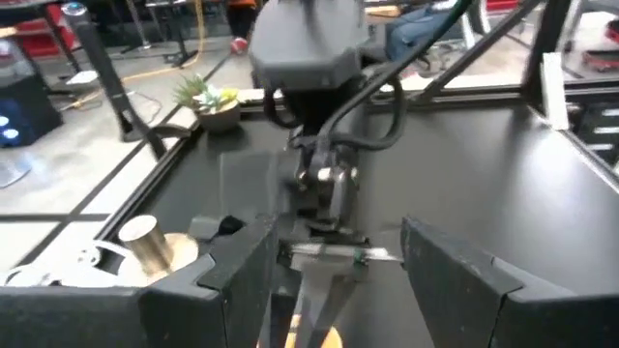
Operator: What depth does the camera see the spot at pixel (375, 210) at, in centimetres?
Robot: 46.0
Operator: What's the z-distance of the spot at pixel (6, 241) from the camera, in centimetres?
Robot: 178.2
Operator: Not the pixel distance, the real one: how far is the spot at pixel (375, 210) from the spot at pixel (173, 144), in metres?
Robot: 0.466
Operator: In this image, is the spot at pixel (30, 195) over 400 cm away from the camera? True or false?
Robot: false
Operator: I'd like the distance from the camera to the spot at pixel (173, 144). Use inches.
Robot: 26.7
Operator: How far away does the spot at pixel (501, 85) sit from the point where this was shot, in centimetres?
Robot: 73.5
